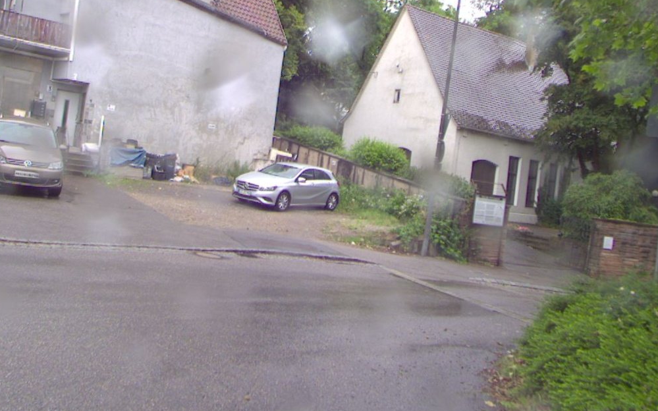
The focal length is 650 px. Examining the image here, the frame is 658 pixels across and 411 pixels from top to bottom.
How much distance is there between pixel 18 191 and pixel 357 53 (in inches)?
2156

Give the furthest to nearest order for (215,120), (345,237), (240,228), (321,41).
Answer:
(321,41), (215,120), (345,237), (240,228)

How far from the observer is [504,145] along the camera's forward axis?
1283 inches

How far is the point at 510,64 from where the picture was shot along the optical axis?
3714cm

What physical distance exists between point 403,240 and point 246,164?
11.2m

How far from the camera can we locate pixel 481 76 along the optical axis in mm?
34434

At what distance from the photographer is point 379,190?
23326mm

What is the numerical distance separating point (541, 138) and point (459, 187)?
1091 cm

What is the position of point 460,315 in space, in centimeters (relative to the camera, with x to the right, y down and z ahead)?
(379, 308, 1967)

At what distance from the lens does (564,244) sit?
23987mm

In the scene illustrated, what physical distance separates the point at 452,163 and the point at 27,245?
79.1 ft

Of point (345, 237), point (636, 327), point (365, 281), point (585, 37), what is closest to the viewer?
point (636, 327)

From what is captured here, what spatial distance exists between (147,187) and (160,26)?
7732 millimetres

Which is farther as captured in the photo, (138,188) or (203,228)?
(138,188)

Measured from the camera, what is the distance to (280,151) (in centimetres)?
3065

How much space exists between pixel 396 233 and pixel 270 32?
12832 millimetres

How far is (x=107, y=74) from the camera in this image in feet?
79.6

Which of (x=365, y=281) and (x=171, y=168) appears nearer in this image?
(x=365, y=281)

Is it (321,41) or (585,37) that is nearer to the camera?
(585,37)

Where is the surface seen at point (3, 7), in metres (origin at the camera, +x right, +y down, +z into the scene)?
(-12.15, -7.10, 22.98)

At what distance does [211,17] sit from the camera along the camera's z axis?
2634cm

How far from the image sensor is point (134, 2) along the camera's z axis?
80.3ft

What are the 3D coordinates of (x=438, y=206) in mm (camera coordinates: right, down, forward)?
(3360, 3, 20513)
